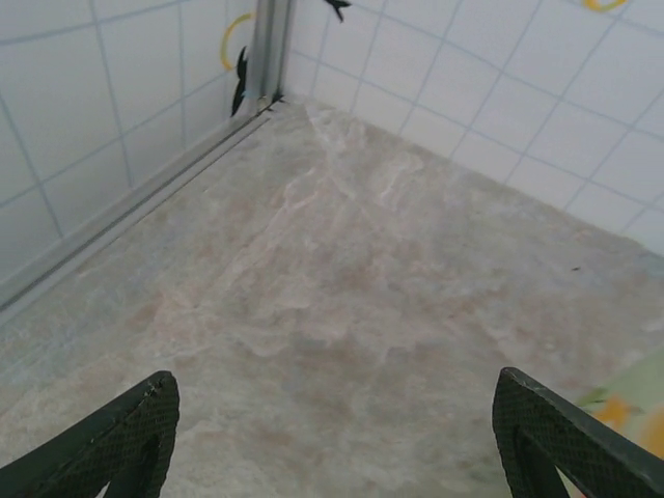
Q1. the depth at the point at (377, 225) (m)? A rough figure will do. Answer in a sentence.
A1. From the viewpoint of this photo, the point at (377, 225) is 0.39 m away.

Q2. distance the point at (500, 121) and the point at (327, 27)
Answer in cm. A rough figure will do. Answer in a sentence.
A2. Going straight from the point at (500, 121) to the point at (327, 27) covers 23 cm.

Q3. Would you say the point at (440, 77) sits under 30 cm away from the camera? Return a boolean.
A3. False

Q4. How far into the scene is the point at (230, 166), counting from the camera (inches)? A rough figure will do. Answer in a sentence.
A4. Relative to the camera, the point at (230, 166) sits at a depth of 16 in.

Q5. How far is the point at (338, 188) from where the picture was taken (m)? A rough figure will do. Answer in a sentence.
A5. The depth of the point at (338, 188) is 0.42 m.

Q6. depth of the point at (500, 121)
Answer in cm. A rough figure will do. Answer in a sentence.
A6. The distance between the lens and the point at (500, 121) is 47 cm.

